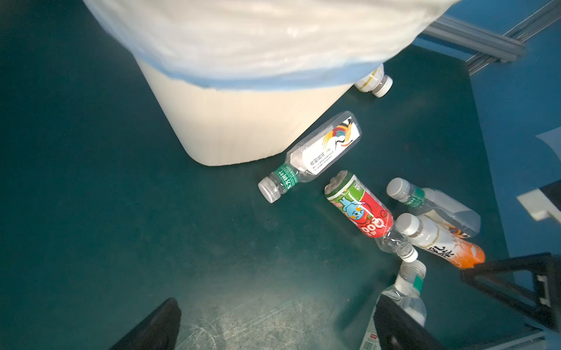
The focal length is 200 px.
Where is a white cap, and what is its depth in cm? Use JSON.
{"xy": [267, 187], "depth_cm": 31.8}
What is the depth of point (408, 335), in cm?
6.8
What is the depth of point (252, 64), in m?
0.101
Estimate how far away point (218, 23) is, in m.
0.082
